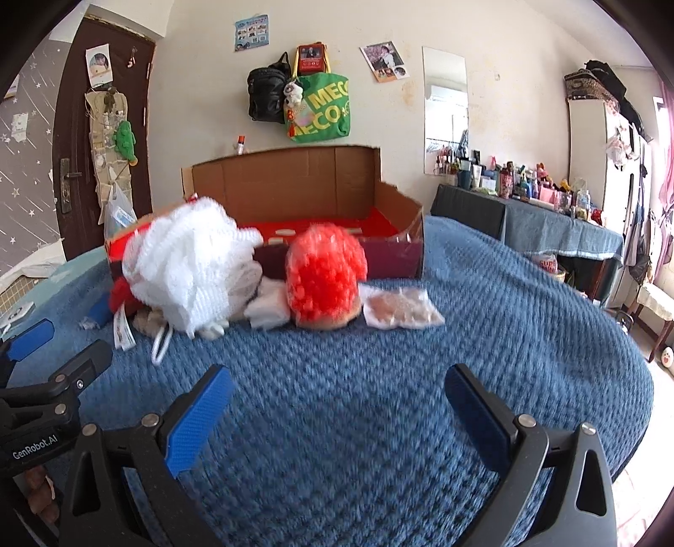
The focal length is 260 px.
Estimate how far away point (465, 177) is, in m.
1.21
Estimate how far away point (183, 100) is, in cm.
103.4
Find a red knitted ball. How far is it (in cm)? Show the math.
Location: (326, 264)
Edge pixels: (286, 273), (367, 271)
Size in pixels = √((367 − 286)² + (273 − 271)²) = 81 px
True size ≈ 5.1 cm
Distance from the camera = focal length × true size / size in pixels = 260 × 5.1 / 81 = 16.4 cm
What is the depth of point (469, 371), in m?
0.09
